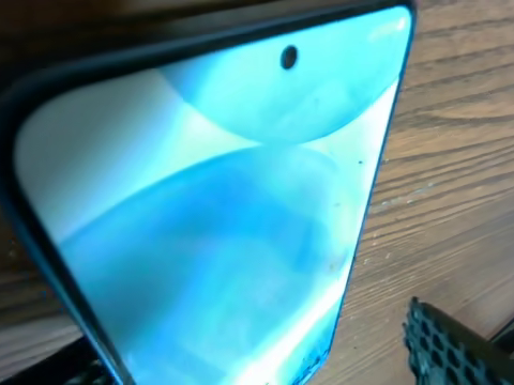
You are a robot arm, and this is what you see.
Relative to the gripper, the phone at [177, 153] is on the left.
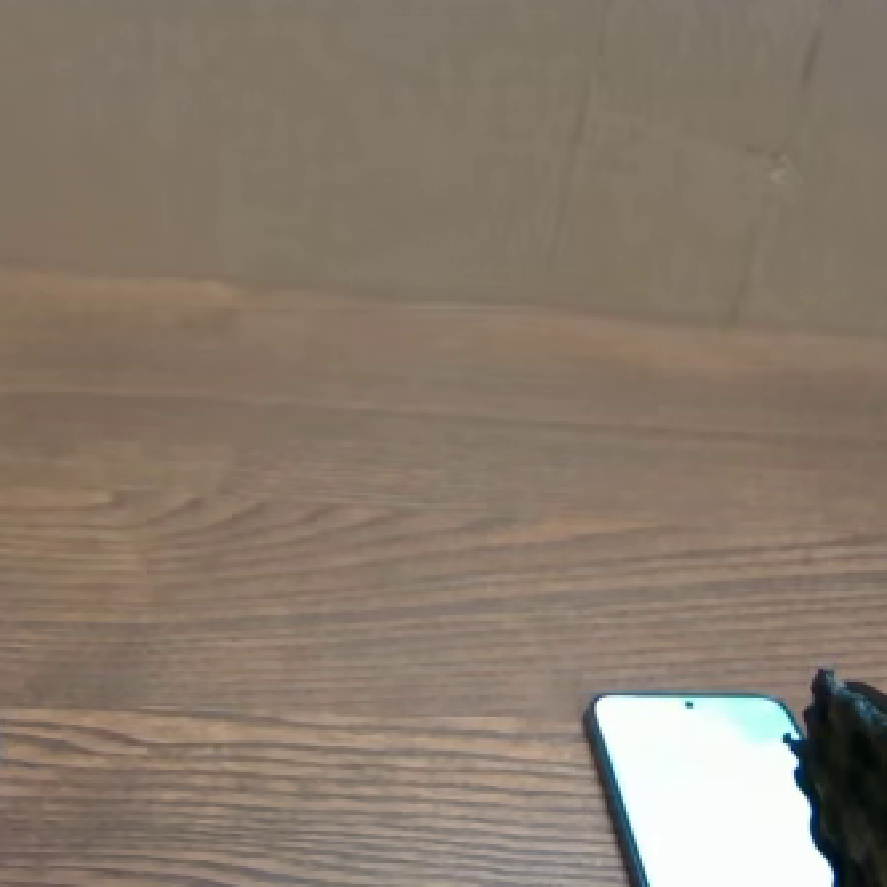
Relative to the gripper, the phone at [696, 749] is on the right.
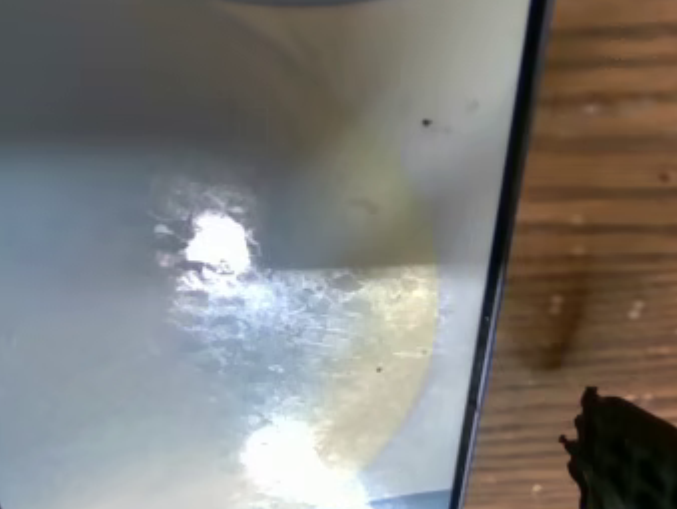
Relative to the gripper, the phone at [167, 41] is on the left.
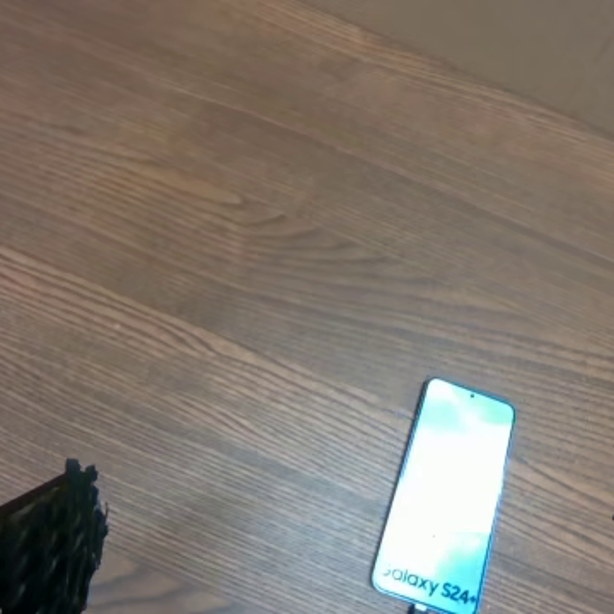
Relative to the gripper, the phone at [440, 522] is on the right.
